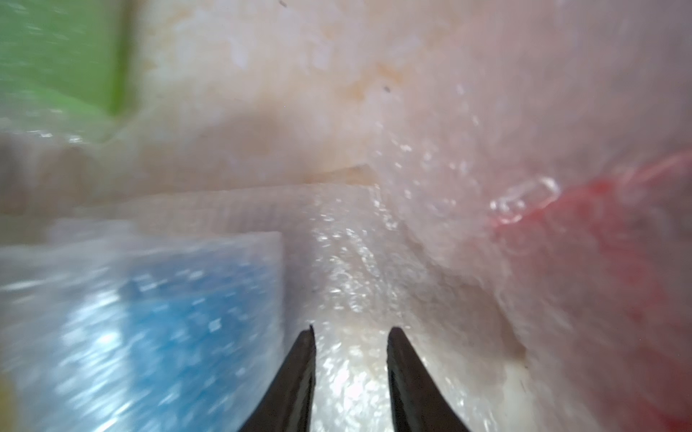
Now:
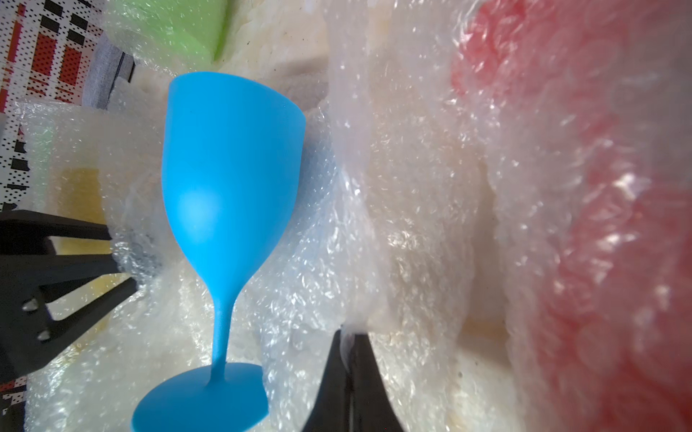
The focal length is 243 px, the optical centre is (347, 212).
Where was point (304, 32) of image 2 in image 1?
[237, 91]
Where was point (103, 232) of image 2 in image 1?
moved
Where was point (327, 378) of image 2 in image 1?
on the gripper
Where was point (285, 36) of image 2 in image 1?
[212, 93]
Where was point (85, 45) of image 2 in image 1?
out of view
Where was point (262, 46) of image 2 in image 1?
[180, 103]
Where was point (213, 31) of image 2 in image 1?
[104, 83]
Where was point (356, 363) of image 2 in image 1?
on the gripper
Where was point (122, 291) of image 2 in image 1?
moved
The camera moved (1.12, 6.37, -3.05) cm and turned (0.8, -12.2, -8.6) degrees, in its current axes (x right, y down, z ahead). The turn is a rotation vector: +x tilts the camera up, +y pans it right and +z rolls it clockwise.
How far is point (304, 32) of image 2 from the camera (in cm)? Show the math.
Same point in image 1: (237, 91)
Lens distortion: small, but non-square pixels can throw off triangulation
Depth by eye: about 21.6 cm
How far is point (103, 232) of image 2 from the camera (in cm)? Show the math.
Same point in image 1: it moved, so can't triangulate
Depth by eye: about 19.7 cm
